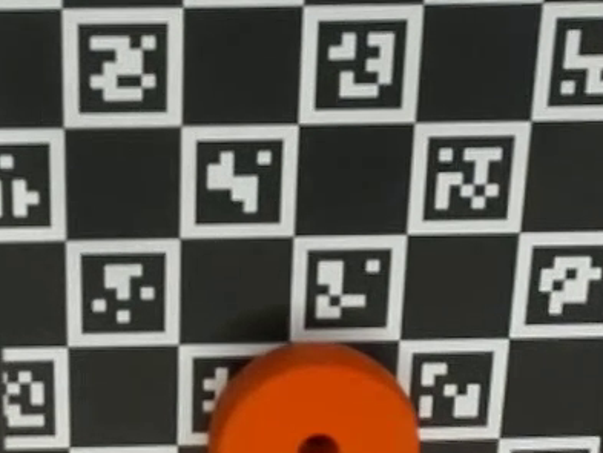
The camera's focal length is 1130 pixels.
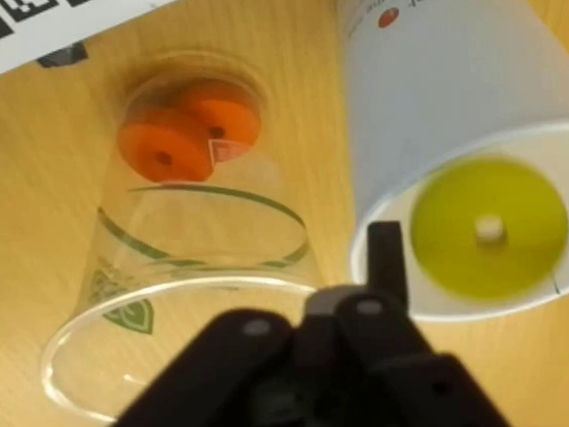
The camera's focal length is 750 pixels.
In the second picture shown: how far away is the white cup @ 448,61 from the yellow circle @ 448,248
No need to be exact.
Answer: It's about 2 inches.
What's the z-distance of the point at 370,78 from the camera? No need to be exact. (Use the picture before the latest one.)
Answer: The depth is 8 inches.
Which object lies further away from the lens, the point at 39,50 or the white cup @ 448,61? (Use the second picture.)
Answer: The point at 39,50, I'd say.
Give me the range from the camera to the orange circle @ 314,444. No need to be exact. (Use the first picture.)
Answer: Approximately 8 inches.
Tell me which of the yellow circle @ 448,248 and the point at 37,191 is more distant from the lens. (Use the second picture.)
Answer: The point at 37,191 is further away.
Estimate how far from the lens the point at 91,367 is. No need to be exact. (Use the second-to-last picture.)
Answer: 8 inches or so.
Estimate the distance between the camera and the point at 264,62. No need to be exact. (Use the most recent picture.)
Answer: It's 11 inches away.
